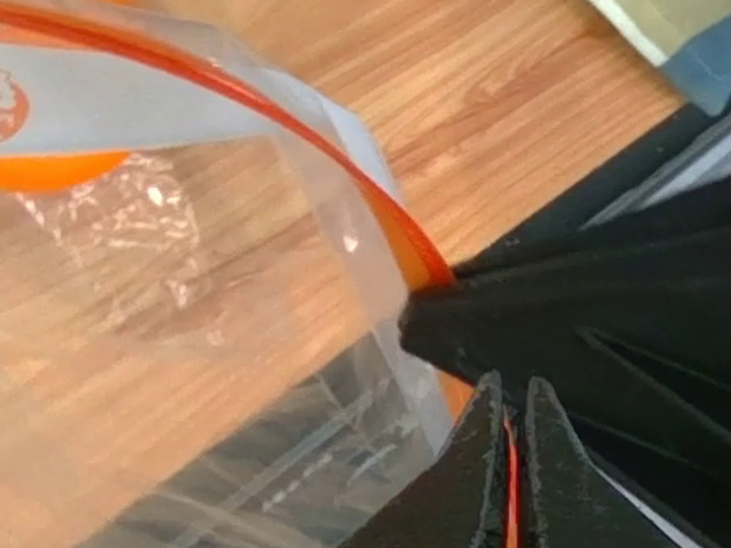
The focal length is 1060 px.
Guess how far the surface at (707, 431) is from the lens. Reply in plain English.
The camera is 7.1 in from the surface at (707, 431).
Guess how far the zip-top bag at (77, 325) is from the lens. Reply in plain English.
The camera is 16.4 in from the zip-top bag at (77, 325).
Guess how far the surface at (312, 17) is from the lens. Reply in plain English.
The camera is 18.0 in from the surface at (312, 17).
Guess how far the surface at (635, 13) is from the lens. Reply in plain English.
The camera is 21.3 in from the surface at (635, 13).
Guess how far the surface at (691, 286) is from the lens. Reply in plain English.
The camera is 6.6 in from the surface at (691, 286).
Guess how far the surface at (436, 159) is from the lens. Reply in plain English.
The camera is 20.3 in from the surface at (436, 159).
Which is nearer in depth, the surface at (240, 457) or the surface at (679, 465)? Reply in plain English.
I'd say the surface at (679, 465).
